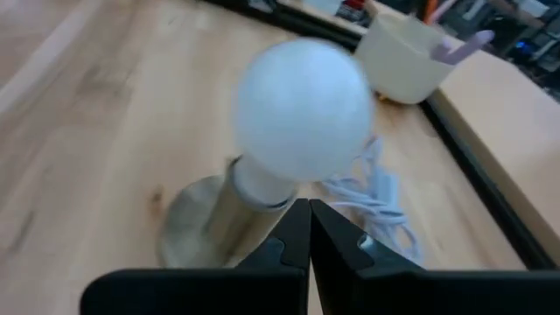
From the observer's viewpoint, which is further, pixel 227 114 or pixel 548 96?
pixel 548 96

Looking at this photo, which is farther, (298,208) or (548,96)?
(548,96)

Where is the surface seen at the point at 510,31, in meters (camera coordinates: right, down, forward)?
(2.122, -1.146, 2.551)

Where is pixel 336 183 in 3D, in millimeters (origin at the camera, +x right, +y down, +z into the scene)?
(55, 28, 277)

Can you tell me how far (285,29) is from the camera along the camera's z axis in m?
0.47

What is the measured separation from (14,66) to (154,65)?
10.9 cm

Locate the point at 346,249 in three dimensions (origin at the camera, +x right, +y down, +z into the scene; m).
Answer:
(0.015, 0.022, 0.064)

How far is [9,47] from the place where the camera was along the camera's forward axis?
0.23 m

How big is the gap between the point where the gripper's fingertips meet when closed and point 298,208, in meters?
0.02

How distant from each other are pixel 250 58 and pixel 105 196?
0.25m

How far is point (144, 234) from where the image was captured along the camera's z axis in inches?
7.16

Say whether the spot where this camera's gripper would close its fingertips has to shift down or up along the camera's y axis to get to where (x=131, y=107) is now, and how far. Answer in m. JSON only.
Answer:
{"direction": "up", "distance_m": 0.061}

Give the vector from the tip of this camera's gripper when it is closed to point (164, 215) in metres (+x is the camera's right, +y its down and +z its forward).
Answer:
(-0.091, 0.024, 0.086)

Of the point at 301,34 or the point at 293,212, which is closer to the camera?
the point at 293,212

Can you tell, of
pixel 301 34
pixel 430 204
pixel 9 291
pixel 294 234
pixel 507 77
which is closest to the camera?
pixel 294 234

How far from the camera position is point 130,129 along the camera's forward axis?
22.8 centimetres

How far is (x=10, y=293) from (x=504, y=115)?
774 mm

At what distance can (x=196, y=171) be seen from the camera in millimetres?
227

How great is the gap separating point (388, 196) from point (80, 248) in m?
0.25

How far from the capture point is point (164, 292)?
0.03m

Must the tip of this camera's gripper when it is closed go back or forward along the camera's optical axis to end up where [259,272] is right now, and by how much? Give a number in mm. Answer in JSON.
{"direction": "back", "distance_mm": 76}

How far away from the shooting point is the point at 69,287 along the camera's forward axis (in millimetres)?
150

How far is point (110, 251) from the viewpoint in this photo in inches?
6.63

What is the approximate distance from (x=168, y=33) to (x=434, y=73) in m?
0.36

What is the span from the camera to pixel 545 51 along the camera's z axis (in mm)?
3658

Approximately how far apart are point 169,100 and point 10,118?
0.372 feet

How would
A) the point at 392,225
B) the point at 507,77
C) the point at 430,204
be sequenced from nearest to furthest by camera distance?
the point at 392,225, the point at 430,204, the point at 507,77
